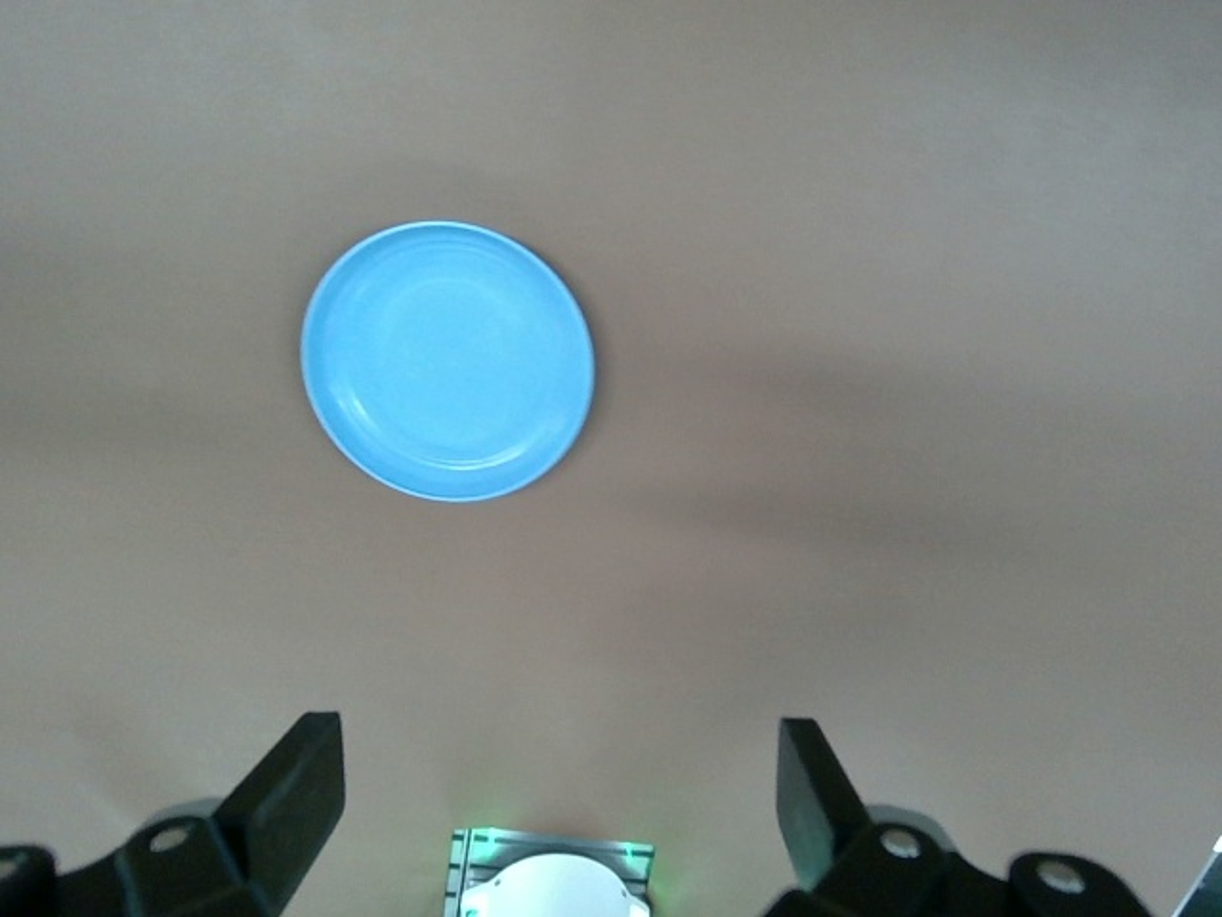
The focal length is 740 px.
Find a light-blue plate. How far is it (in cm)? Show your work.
Pixel: (447, 354)
Edge pixels: (302, 361), (592, 361)
Span in the image = 592 - 302 = 290 px
True span: about 20.1 cm
Depth = focal length * true span / span in the image = 740 * 20.1 / 290 = 51.3 cm
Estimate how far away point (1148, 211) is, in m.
0.514
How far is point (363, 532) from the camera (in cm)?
57.8
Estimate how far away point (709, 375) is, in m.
0.544
